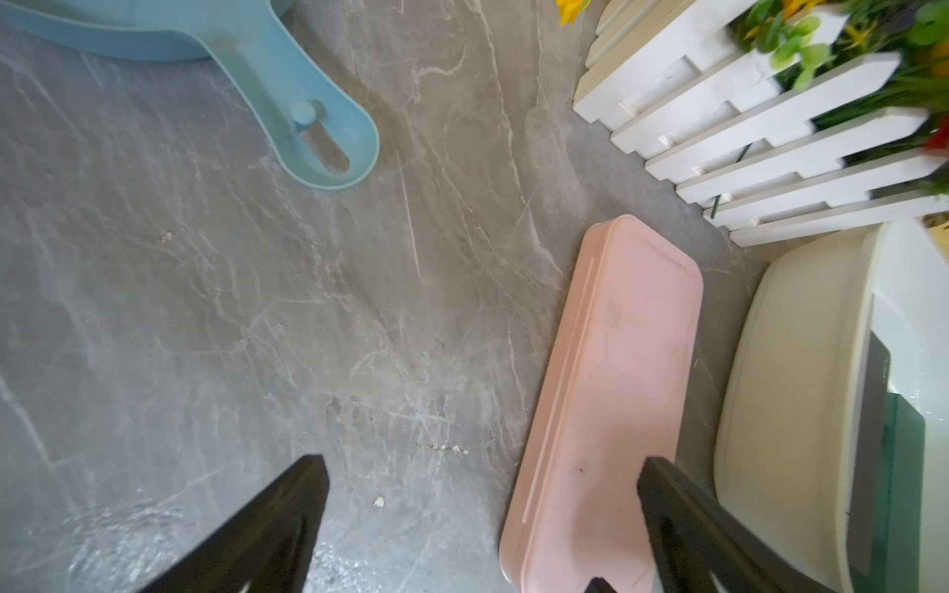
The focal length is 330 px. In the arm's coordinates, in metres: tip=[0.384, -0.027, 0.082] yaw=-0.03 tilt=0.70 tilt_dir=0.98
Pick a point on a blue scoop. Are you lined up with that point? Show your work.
Blue scoop: at (235, 31)
Spot straight below the gripper: (413, 411)
Error right in the picture ≈ -0.081 m
Error up in the picture ≈ 0.155 m
Picture right, in the arm's axes = (cos(yaw), sin(yaw)) = (cos(-0.03), sin(-0.03)) = (1.000, -0.030)
Picture up, in the arm's axes = (-sin(yaw), cos(yaw)) = (0.030, 1.000)
Move = error right × picture right + error up × picture up = -0.081 × (1.000, -0.030) + 0.155 × (0.030, 1.000) = (-0.076, 0.157) m
Goal = tip + move = (0.384, -0.027) + (-0.076, 0.157) = (0.308, 0.130) m
Length of the move = √((-0.076)² + 0.157²) = 0.174 m
Lined up (within 0.02 m)? 0.174 ≥ 0.02, so no
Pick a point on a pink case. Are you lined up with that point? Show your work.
Pink case: at (608, 416)
Spot straight below the gripper: (413, 411)
Error right in the picture ≈ 0.100 m
Error up in the picture ≈ -0.006 m
Picture right, in the arm's axes = (cos(yaw), sin(yaw)) = (cos(-0.03), sin(-0.03)) = (1.000, -0.030)
Picture up, in the arm's axes = (-sin(yaw), cos(yaw)) = (0.030, 1.000)
Move = error right × picture right + error up × picture up = 0.100 × (1.000, -0.030) + (-0.006) × (0.030, 1.000) = (0.100, -0.009) m
Goal = tip + move = (0.384, -0.027) + (0.100, -0.009) = (0.484, -0.036) m
Length of the move = √(0.100² + (-0.009)²) = 0.100 m
Lined up (within 0.02 m)? 0.100 ≥ 0.02, so no
